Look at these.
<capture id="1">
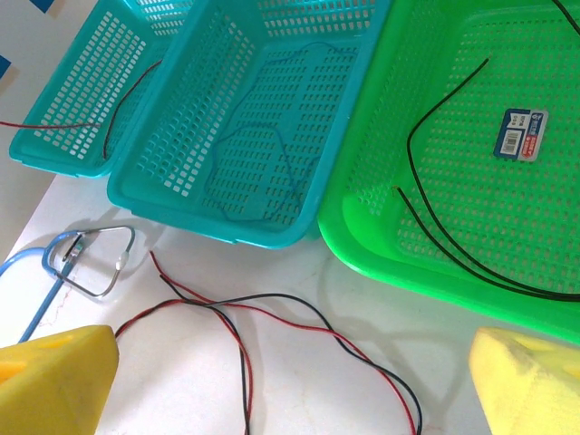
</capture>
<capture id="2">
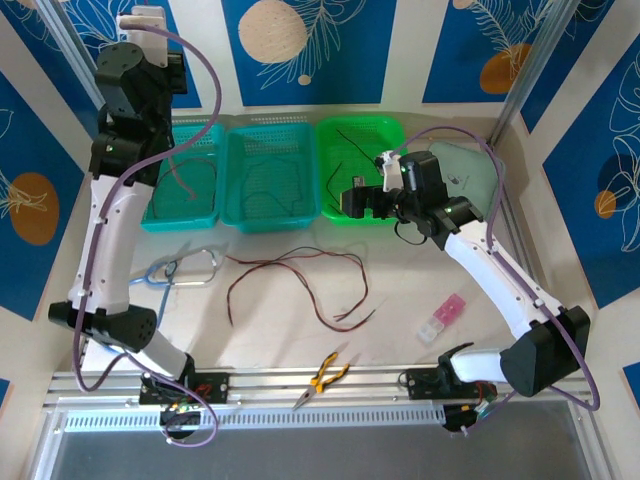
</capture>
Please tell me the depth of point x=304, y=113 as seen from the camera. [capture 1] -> 45.1 cm.
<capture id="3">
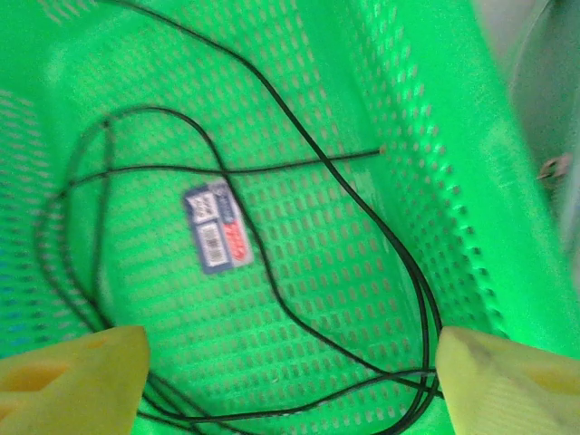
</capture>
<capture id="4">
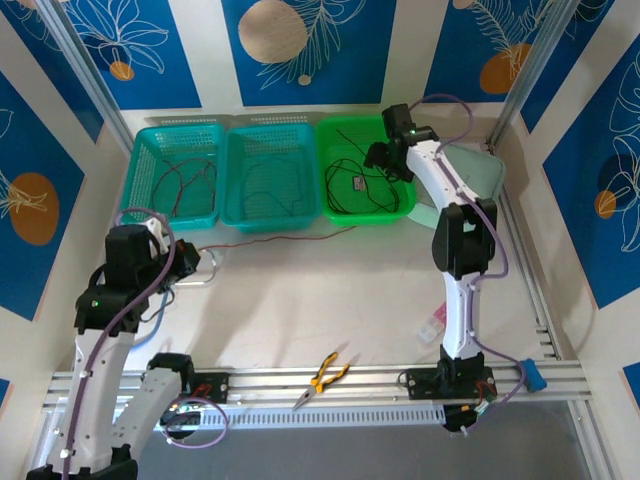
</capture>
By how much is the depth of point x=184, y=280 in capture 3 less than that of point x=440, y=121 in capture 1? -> 14.4 cm.
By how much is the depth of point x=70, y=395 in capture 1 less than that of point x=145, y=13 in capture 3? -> 14.1 cm.
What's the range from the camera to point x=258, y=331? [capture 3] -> 21.6 cm.
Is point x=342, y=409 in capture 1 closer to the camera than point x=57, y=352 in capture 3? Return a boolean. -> False
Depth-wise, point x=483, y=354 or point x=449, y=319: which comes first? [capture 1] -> Point x=483, y=354.
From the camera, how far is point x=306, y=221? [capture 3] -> 20.8 cm.
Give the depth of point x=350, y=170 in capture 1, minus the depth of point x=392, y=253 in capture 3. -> 10.0 cm.
